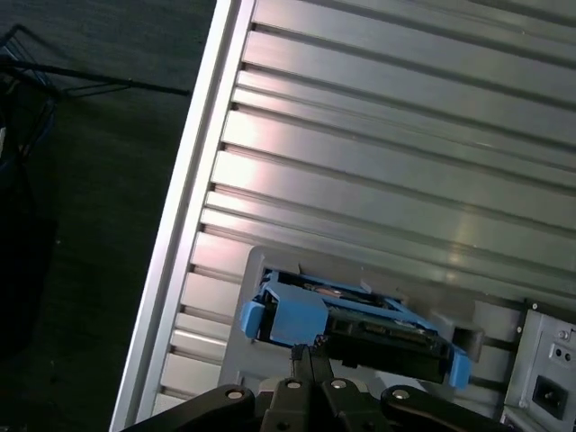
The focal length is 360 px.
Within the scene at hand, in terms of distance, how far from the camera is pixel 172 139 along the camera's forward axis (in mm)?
1150

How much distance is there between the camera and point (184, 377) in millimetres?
337

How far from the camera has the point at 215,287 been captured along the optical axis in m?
0.338

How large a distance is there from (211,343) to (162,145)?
0.950 meters

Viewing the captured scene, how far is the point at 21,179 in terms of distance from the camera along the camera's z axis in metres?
1.061

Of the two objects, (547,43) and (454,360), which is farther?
(547,43)

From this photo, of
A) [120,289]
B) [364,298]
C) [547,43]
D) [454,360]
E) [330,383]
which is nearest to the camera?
[330,383]

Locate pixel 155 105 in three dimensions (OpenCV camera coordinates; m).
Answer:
(-0.428, -0.375, 1.155)

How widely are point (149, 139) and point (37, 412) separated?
0.955 m

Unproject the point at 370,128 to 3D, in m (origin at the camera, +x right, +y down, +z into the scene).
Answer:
(0.080, -0.088, 0.339)

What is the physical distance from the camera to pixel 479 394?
33.8cm

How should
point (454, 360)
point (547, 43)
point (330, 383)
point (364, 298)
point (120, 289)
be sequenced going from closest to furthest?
point (330, 383)
point (454, 360)
point (364, 298)
point (547, 43)
point (120, 289)

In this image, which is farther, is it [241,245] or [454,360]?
[241,245]

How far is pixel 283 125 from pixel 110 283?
1.026 metres

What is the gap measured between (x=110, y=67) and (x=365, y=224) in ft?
3.875

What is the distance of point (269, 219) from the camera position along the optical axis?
1.115ft

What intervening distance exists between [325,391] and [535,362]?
30.8 cm

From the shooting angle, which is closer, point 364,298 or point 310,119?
point 364,298

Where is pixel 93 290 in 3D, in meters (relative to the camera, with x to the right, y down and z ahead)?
(-0.625, 0.224, 1.144)

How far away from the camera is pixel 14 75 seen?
93.2cm

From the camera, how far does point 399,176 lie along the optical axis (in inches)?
13.34

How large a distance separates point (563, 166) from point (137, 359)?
0.448 m

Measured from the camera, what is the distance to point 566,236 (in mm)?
339
